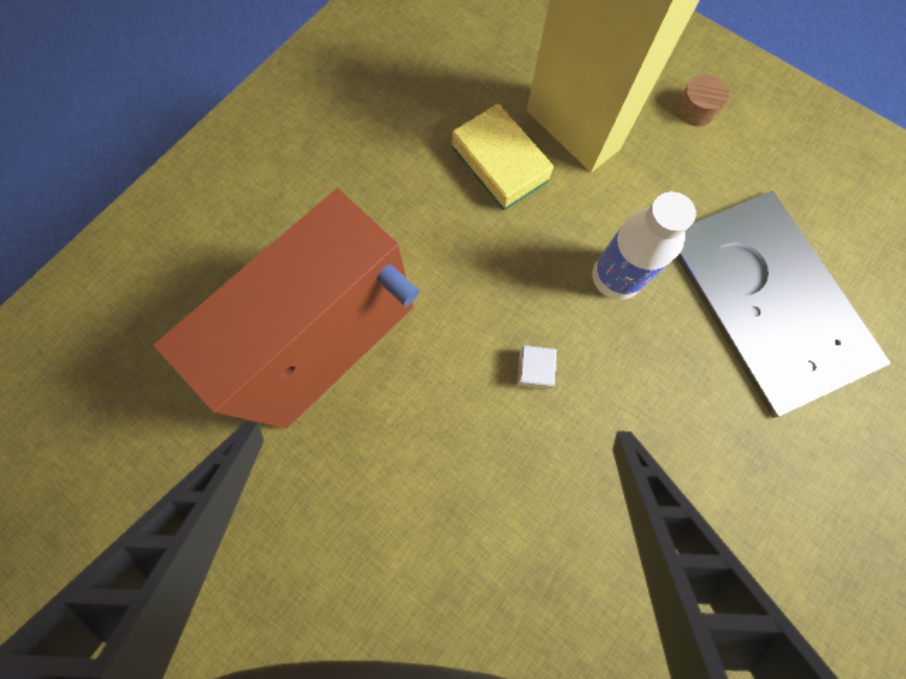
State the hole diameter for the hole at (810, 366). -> 1.0 cm
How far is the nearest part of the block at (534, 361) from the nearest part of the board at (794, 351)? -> 14.9 cm
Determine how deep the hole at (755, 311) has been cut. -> 0.3 cm
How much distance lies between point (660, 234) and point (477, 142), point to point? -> 20.2 cm
